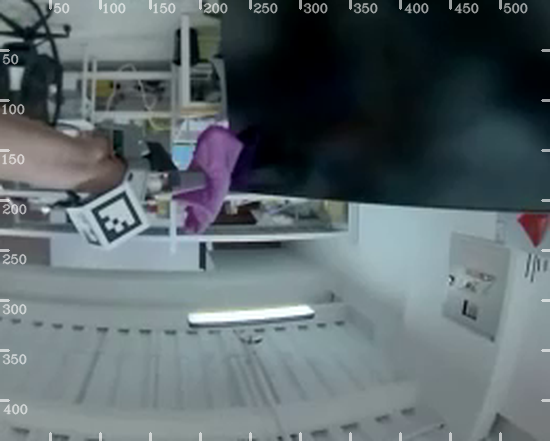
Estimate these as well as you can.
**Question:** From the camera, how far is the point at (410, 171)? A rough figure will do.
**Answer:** 0.3 meters

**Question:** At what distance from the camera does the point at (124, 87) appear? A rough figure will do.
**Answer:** 2.6 meters

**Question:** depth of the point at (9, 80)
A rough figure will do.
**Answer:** 1.2 meters

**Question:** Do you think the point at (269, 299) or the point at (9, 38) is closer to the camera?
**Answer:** the point at (9, 38)

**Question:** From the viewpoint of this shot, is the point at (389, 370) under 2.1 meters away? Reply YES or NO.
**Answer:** NO

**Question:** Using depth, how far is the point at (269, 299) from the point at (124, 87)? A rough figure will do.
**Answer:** 2.8 meters

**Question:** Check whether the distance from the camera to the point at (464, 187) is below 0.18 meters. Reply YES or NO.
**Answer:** NO

